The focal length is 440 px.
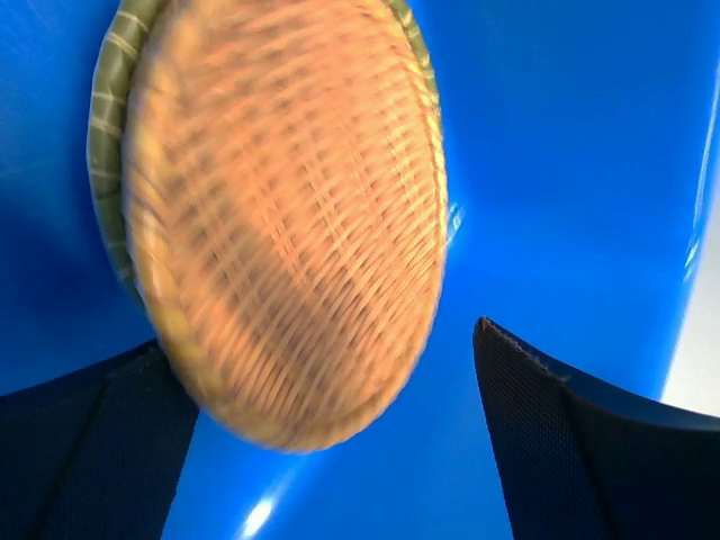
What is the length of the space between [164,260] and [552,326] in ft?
0.686

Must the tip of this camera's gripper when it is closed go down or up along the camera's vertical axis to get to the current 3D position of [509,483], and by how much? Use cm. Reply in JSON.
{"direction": "down", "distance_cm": 3.6}

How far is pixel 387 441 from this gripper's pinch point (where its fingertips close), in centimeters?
11.0

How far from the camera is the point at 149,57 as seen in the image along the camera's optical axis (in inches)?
4.18

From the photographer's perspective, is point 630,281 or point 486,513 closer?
point 486,513

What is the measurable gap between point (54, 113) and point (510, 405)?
15.1 centimetres

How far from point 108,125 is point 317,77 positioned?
0.072 metres

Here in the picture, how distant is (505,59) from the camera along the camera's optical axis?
22.2cm

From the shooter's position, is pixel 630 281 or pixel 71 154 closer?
pixel 71 154

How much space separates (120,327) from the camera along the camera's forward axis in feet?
0.501

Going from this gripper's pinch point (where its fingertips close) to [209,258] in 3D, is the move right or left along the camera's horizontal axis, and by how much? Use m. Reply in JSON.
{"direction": "left", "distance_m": 0.036}

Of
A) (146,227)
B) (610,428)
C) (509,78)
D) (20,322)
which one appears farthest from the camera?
(509,78)

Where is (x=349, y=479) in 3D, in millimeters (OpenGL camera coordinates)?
(-5, -105, -224)

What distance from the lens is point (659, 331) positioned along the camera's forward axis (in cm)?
22.7

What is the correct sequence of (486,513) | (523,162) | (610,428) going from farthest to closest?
(523,162)
(486,513)
(610,428)

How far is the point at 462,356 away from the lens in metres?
0.251

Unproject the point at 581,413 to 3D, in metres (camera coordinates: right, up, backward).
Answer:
(0.037, -0.024, -0.074)

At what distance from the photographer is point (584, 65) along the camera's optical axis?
0.675 ft

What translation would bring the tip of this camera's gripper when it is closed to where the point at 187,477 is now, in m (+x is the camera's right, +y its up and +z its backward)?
(-0.067, -0.069, -0.035)

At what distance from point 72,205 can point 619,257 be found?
0.872ft

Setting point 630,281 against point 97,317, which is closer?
point 97,317

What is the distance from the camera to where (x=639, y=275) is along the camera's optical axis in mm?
246

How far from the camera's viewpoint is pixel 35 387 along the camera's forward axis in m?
0.086

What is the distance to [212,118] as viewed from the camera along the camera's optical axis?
0.396 ft

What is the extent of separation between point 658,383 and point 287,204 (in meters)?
0.200

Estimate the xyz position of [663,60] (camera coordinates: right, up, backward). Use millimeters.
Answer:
(132, 93, -190)

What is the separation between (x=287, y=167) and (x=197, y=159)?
33 millimetres
